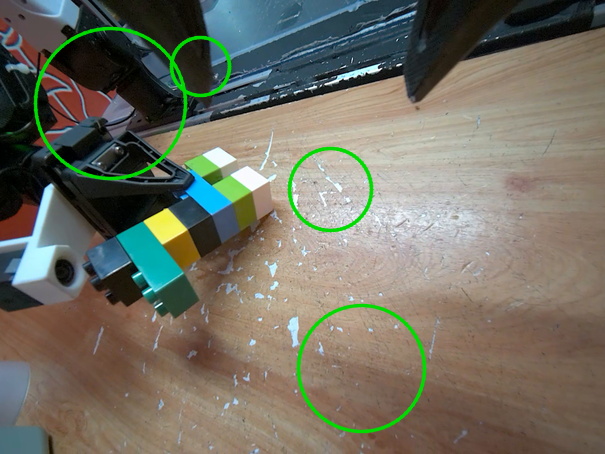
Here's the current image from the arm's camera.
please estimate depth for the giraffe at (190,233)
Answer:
7.9 inches from the camera.
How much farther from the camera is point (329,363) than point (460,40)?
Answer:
It's 3.9 inches farther away.
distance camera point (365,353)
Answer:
Looks like 6.2 inches.
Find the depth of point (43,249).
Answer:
Its depth is about 7.0 inches.
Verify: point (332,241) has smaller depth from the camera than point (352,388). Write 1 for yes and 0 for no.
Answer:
0
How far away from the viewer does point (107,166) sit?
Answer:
Its depth is about 8.6 inches.
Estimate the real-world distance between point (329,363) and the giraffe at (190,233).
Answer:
Straight line: 5.3 inches.
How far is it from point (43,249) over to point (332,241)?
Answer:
Approximately 7.8 inches.
